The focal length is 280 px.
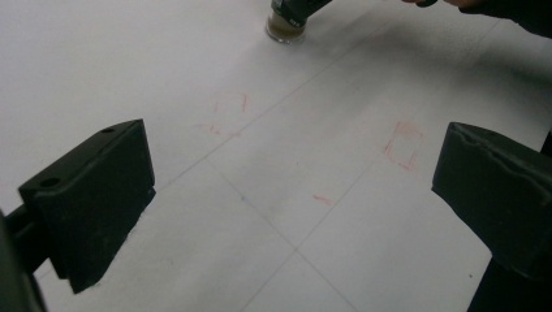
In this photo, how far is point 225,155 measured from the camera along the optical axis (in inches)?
8.24

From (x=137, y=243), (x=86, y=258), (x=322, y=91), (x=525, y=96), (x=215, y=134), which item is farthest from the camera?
(x=525, y=96)

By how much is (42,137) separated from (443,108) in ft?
1.099

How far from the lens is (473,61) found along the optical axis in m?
0.317

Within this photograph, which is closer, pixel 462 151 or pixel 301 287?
pixel 462 151

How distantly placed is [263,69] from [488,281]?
0.239m

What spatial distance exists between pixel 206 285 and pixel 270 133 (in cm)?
11.8

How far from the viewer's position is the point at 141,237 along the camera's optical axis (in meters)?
0.172

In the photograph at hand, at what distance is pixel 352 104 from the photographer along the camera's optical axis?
0.835ft

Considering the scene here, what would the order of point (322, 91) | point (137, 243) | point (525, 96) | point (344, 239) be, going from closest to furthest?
point (137, 243) < point (344, 239) < point (322, 91) < point (525, 96)

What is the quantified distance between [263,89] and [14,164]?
0.599 ft

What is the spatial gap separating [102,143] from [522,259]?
0.101 m

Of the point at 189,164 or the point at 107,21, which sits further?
the point at 107,21

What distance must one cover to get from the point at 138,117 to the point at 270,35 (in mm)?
150

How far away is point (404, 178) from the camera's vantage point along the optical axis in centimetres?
22.5

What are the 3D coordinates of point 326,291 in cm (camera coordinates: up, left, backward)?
(-8.5, -3.2, -17.5)

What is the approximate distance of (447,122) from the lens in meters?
0.264

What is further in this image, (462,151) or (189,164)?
(189,164)

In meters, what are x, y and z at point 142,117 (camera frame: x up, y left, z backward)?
(0.029, 0.100, -0.213)

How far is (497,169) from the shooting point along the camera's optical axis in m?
0.066

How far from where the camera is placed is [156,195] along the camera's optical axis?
0.186 metres

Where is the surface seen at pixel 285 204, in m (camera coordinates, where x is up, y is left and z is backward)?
(-0.035, -0.008, -0.198)

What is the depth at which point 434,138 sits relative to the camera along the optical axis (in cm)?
25.2
